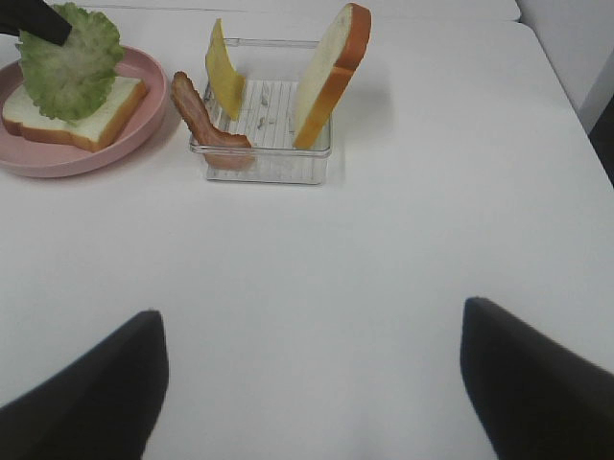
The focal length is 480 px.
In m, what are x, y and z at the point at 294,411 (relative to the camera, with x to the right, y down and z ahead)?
(-0.009, 0.139, 0.336)

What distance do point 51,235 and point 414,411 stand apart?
1.118ft

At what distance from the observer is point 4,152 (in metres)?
0.492

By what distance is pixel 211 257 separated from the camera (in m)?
0.420

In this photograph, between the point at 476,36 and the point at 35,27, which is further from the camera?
the point at 476,36

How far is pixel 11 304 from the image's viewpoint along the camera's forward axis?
15.32 inches

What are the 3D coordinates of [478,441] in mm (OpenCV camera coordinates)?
(114, 153, 323)

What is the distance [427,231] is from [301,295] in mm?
133

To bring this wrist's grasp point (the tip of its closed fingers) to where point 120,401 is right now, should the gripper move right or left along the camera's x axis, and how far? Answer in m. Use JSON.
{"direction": "left", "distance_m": 0.036}

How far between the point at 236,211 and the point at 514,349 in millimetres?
377

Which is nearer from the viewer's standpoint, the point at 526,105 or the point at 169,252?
the point at 169,252

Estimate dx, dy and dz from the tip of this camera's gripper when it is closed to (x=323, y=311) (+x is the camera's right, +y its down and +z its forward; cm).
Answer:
(1.3, 4.9, 26.6)

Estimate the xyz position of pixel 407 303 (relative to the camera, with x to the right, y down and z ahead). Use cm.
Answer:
(8.1, 7.4, 39.1)

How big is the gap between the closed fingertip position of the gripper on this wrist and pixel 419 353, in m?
0.268

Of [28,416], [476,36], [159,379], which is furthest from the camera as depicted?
[476,36]

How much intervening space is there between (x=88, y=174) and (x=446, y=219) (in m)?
0.353

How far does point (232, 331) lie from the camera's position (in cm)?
37.5

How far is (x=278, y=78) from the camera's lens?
1.931ft

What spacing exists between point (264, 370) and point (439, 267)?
6.77 inches

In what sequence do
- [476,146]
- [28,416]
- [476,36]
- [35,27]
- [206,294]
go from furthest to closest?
1. [476,36]
2. [476,146]
3. [35,27]
4. [206,294]
5. [28,416]

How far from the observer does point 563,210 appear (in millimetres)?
458

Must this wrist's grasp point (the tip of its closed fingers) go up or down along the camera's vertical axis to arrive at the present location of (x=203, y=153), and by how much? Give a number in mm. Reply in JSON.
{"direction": "up", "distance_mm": 86}

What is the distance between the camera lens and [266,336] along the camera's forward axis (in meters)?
0.372

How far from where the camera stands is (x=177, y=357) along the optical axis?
36.1 cm

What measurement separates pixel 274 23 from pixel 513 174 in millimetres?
384

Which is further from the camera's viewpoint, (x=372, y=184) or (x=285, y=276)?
(x=372, y=184)

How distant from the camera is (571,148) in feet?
1.688
